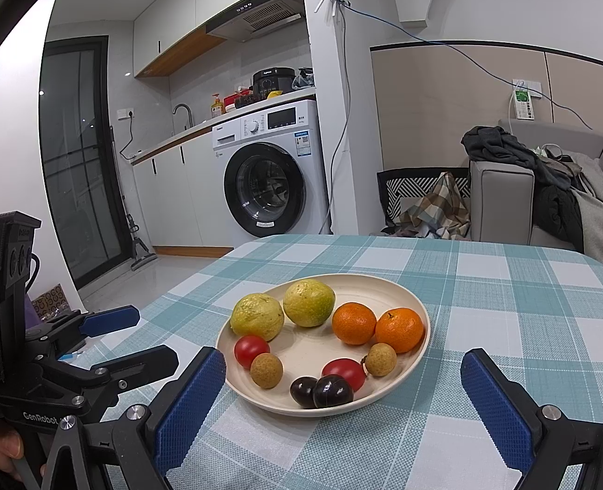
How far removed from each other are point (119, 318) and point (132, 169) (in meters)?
2.32

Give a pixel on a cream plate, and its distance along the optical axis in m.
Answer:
(377, 284), 0.301 m

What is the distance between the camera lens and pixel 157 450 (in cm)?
5.2

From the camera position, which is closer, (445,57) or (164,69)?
(445,57)

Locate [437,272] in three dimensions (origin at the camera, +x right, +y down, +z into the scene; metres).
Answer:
(0.178, 0.034, 0.346)

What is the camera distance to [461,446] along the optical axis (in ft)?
0.41

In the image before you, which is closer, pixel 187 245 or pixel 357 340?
pixel 357 340

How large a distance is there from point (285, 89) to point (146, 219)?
157.9 cm

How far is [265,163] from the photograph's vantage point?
1.49m

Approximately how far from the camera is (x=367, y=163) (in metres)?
1.34

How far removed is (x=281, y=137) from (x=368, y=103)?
1.654ft

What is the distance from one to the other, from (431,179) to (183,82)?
7.054 ft

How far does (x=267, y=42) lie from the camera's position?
63.39 inches

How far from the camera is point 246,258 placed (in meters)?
0.52

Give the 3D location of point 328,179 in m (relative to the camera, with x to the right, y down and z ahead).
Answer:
(0.111, -0.285, 1.224)

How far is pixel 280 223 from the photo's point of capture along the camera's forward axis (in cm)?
132.2

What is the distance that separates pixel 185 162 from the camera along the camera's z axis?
65.92 inches

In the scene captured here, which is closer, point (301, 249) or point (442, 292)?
point (442, 292)
